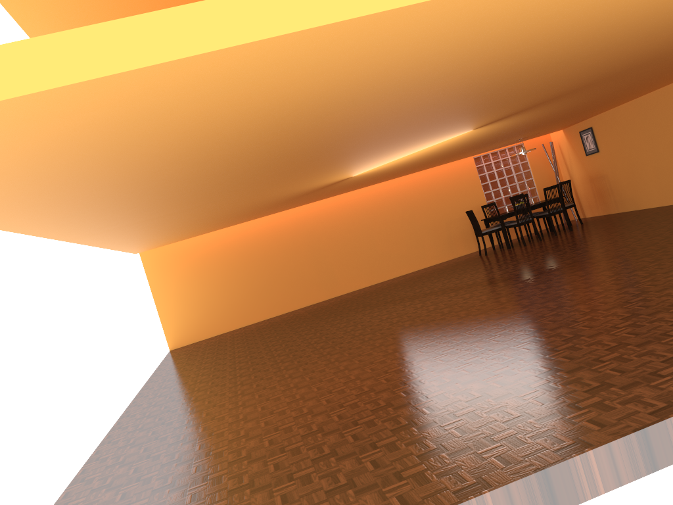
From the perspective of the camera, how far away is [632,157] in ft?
30.8

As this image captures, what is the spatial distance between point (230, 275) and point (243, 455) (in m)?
7.08

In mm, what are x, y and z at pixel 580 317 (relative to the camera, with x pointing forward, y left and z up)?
(4005, -1673, -445)

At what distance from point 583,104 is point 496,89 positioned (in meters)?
3.75

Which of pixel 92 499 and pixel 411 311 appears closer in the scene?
pixel 92 499

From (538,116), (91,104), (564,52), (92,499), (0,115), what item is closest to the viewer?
(0,115)

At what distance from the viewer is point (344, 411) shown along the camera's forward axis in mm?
3501

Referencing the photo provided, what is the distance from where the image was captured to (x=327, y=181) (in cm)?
720

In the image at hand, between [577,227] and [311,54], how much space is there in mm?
8547

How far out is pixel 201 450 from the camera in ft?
11.8

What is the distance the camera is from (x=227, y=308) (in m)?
10.1

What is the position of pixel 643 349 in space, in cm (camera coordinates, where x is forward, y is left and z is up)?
(300, -158, -50)

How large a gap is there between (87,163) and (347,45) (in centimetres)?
144

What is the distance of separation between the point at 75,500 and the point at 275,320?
248 inches

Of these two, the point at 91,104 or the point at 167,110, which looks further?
the point at 167,110

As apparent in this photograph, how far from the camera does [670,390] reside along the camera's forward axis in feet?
7.93

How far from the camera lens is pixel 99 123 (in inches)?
90.7

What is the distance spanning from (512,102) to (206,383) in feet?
13.0

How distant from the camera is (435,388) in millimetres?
3394

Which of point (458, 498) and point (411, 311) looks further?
point (411, 311)

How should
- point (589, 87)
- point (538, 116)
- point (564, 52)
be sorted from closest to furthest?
point (564, 52) → point (589, 87) → point (538, 116)

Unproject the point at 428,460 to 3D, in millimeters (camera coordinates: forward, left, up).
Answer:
(2449, -388, -874)

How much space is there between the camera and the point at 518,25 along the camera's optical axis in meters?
2.74
